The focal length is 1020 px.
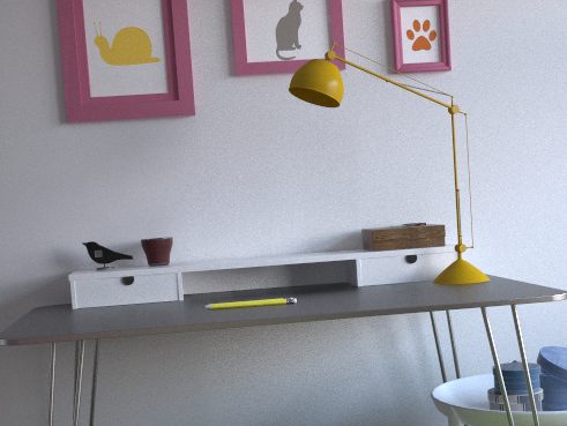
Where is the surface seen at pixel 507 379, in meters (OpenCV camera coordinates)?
(0.58, 0.43, 2.60)

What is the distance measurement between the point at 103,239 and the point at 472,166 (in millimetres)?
1144

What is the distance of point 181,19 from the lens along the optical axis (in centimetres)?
304

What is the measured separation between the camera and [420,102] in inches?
124

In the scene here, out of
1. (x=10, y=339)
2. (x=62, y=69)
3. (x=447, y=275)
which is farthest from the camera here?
(x=62, y=69)

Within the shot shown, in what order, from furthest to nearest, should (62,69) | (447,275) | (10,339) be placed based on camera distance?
(62,69) → (447,275) → (10,339)

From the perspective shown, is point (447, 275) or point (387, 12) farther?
point (387, 12)

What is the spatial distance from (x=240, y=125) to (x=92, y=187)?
0.48 metres

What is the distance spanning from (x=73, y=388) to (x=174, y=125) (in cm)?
84

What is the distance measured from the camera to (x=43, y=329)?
236 cm

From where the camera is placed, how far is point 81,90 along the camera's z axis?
3.02 m

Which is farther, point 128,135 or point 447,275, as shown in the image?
point 128,135

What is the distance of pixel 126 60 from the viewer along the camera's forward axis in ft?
9.97

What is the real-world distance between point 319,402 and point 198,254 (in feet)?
1.93

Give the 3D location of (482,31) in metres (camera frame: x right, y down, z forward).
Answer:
(0.60, -0.55, 3.16)

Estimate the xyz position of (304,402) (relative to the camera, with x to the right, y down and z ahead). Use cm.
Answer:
(6, 58, 311)

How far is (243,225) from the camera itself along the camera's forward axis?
3085 millimetres

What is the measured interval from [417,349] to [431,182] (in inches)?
20.2

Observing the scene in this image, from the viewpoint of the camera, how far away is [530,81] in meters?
3.18

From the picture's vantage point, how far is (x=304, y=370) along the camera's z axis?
3.11 m

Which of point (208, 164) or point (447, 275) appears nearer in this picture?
point (447, 275)

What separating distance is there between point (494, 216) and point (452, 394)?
60 cm

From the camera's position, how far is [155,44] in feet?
10.00
